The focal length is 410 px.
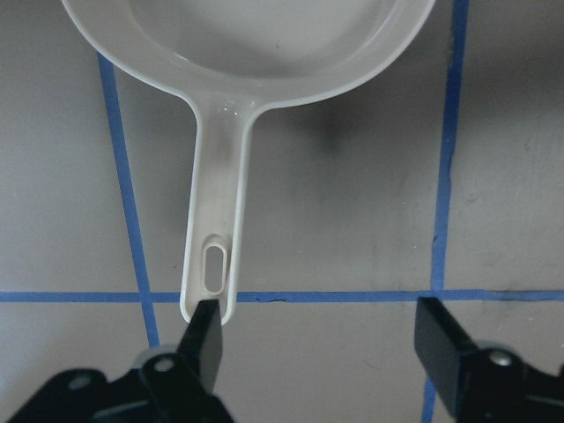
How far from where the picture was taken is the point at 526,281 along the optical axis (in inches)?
12.70

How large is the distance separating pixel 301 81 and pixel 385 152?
3.05 inches

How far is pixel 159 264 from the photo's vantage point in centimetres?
33.3

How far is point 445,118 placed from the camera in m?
0.285

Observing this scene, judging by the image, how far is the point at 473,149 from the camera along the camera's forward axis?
0.291 m

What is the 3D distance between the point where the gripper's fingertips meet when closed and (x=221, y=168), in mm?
127

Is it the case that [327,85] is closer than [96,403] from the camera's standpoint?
No

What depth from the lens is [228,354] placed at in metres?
0.360

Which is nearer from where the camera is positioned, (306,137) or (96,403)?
(96,403)

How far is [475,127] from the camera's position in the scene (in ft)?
0.937

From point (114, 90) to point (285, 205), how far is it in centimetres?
14.7

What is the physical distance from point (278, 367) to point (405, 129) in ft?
0.743

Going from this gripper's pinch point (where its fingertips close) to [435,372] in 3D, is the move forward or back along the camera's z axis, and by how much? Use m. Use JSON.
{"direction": "back", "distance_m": 0.033}

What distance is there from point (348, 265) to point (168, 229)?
0.472ft

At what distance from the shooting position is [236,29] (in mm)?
267

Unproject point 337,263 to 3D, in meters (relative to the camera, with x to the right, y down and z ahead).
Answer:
(0.038, 0.042, 0.325)

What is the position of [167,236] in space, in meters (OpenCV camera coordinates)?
(-0.096, 0.021, 0.325)

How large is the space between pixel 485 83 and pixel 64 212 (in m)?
0.323

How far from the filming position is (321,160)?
299 millimetres

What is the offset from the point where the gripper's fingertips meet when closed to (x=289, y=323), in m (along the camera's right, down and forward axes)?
(-0.011, 0.057, 0.187)

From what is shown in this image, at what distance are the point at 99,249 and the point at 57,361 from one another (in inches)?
4.94

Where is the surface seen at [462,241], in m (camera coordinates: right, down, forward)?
(0.132, 0.023, 0.314)

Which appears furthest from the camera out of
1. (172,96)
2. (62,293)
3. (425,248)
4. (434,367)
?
(62,293)

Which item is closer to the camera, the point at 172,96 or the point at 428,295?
the point at 172,96

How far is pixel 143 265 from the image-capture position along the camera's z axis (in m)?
0.334

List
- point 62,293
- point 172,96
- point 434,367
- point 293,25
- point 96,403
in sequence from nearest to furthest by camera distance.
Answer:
point 96,403
point 434,367
point 293,25
point 172,96
point 62,293

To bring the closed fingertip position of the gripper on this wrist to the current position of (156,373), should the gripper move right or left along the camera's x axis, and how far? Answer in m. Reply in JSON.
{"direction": "left", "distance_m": 0.043}
